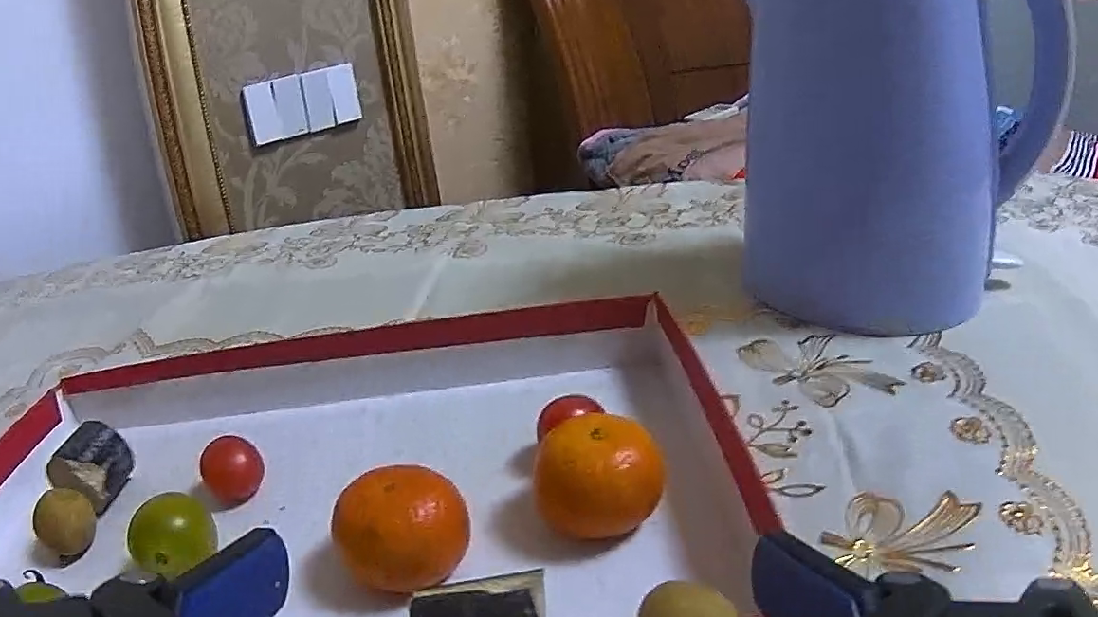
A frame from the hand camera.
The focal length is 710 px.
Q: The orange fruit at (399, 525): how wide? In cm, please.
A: Something like 4 cm.
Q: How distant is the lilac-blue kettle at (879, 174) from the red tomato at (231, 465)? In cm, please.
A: 32 cm or so.
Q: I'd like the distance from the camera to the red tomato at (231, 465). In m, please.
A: Looks like 0.27 m.
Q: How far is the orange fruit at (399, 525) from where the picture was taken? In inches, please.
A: I'd say 8 in.
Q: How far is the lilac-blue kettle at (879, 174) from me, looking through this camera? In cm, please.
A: I'd estimate 31 cm.
